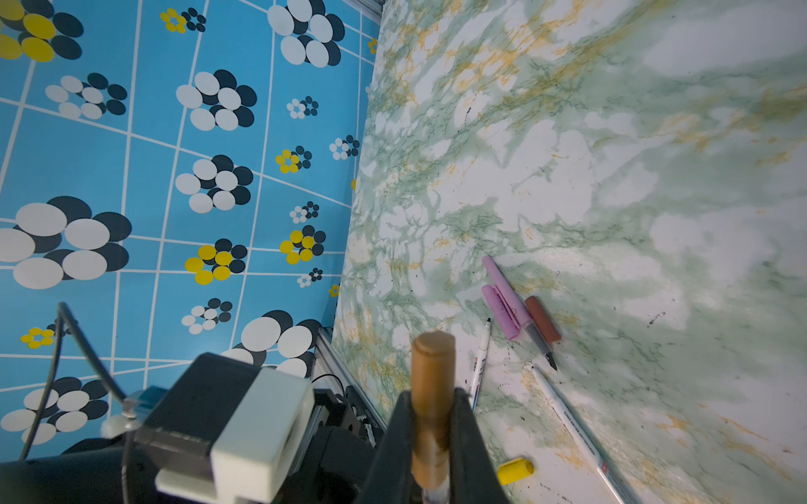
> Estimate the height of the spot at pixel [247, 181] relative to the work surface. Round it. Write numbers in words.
nineteen centimetres
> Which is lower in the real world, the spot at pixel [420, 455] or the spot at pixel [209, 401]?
the spot at pixel [420, 455]
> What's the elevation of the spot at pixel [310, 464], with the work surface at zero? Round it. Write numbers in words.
twenty centimetres
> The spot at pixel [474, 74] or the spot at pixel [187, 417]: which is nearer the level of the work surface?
the spot at pixel [474, 74]
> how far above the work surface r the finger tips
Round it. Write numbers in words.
nineteen centimetres
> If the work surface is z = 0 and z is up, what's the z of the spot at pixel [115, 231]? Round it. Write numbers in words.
thirty-seven centimetres
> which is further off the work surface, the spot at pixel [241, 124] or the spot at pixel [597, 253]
the spot at pixel [241, 124]
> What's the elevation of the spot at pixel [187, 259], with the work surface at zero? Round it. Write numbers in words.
twenty-seven centimetres
